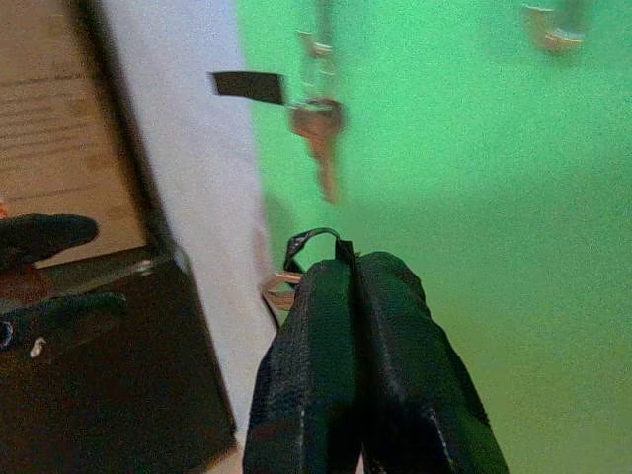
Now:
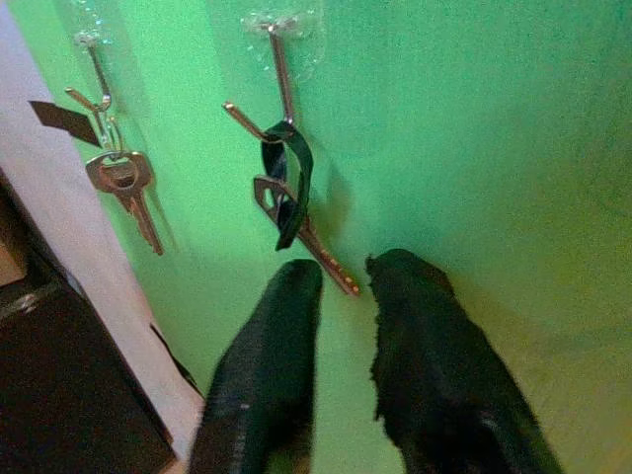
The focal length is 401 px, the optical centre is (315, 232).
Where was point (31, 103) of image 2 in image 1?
[211, 74]
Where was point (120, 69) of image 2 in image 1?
[349, 17]
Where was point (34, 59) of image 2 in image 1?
[238, 26]
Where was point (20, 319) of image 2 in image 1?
[135, 281]
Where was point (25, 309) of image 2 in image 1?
[141, 272]
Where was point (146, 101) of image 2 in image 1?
[370, 46]
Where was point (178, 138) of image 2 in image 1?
[398, 80]
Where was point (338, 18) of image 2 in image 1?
out of view
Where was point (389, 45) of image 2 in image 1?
out of view
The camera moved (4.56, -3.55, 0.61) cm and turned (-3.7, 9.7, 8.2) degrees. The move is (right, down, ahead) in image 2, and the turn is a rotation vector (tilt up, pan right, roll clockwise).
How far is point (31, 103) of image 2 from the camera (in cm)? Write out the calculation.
In image 1: (211, 74)
Lens distortion: small
With the camera's turn undone = (211, 74) rotated by (3.7, -9.7, -8.2) degrees = (104, 55)
Parallax in x = 104 - 31 = 73 px
Pixels from centre = 104 - 315 = -211 px
Depth = (focal length * move right - pixels from centre * move ahead) / parallax = (401 * 4.56 - (-211) * 0.61) / 73 = (1828.56 - (-128.71)) / 73 = 1957.27 / 73 = 26.8 cm
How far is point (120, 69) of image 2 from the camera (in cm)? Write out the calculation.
In image 1: (349, 17)
Lens distortion: small
With the camera's turn undone = (349, 17) rotated by (3.7, -9.7, -8.2) degrees = (247, -17)
Parallax in x = 247 - 120 = 127 px
Pixels from centre = 247 - 315 = -68 px
Depth = (focal length * move right - pixels from centre * move ahead) / parallax = (401 * 4.56 - (-68) * 0.61) / 127 = (1828.56 - (-41.48)) / 127 = 1870.04 / 127 = 14.7 cm
